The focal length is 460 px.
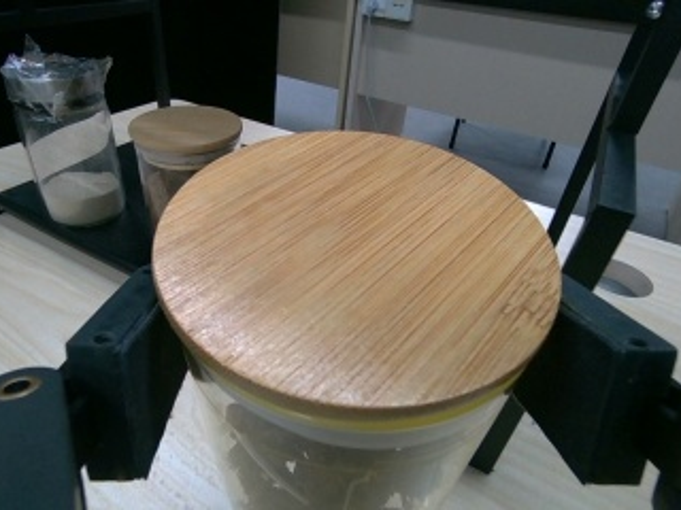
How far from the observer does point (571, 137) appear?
4.820ft

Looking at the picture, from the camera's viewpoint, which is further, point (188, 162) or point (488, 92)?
point (488, 92)

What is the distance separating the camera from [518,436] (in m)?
0.24

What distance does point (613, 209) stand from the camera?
136 mm

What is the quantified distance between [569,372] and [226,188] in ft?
0.21

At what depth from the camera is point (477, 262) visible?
7.6 centimetres

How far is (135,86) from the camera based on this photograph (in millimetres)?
1083

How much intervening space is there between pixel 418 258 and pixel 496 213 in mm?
21

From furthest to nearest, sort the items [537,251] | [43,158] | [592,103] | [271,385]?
[592,103] > [43,158] > [537,251] > [271,385]

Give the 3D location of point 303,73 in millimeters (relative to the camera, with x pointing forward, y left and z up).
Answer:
(1821, 149, 720)

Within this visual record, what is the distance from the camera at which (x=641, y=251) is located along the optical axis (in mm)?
397

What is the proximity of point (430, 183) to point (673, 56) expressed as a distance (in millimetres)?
147

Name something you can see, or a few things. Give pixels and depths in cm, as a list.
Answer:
- lid (358, 264): 7.2 cm

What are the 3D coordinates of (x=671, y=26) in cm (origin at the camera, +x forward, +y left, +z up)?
(17.3, -11.6, 8.0)

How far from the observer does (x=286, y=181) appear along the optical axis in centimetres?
8.4

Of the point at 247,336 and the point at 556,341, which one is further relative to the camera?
the point at 556,341

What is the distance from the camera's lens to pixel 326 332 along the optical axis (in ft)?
0.20

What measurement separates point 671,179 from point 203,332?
263.2cm
